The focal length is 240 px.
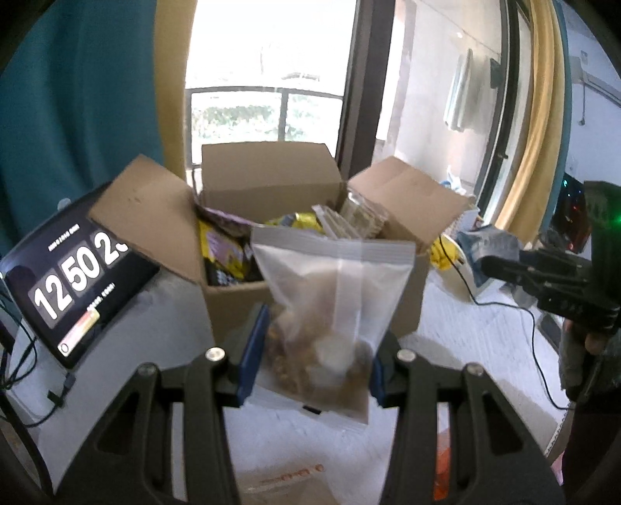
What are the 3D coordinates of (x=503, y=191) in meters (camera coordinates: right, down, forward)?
(0.841, -0.263, 0.750)

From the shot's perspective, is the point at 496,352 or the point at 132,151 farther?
the point at 496,352

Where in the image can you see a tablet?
(73, 283)

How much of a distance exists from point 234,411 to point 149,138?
1.209 ft

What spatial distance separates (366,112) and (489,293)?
1.505 ft

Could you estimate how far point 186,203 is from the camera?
0.891 ft

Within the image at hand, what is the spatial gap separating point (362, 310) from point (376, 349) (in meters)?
0.017

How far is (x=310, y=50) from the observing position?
19.69 inches

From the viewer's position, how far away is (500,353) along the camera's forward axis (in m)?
0.280

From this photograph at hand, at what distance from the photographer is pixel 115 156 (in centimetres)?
23.8

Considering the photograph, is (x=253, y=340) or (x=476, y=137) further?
(x=476, y=137)

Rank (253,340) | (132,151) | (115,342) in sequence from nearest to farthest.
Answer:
(253,340), (115,342), (132,151)

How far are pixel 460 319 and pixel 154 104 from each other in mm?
586

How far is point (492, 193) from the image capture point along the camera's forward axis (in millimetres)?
874

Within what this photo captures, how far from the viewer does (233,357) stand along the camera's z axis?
0.077 meters

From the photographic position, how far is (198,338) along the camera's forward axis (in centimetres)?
27.2

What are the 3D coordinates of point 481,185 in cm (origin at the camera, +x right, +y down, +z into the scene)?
(80.5, -31.4, 87.3)

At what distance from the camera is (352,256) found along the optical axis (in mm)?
94
